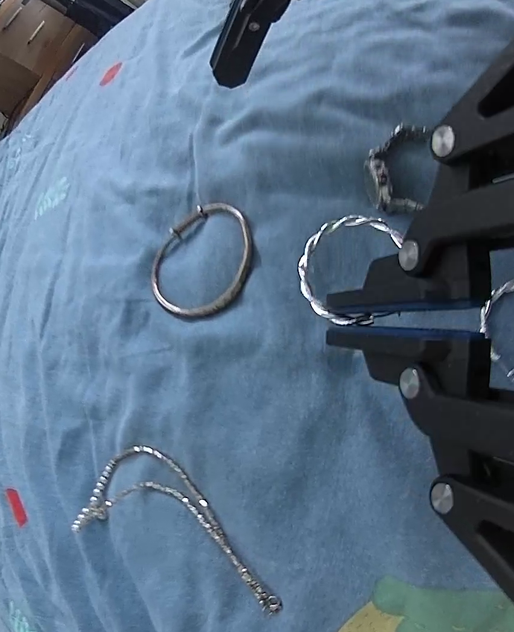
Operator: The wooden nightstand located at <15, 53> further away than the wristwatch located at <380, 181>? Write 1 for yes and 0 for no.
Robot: 1
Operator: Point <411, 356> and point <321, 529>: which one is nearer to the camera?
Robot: Point <411, 356>
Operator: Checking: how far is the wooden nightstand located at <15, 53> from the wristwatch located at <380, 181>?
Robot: Around 181.2 centimeters
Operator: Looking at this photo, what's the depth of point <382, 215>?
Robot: Around 16.0 centimeters
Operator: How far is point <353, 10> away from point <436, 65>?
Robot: Around 9.1 centimeters
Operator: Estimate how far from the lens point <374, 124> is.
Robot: Around 16.8 centimeters
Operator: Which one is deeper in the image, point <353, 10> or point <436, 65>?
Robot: Point <353, 10>
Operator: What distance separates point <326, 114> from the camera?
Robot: Around 18.3 centimeters
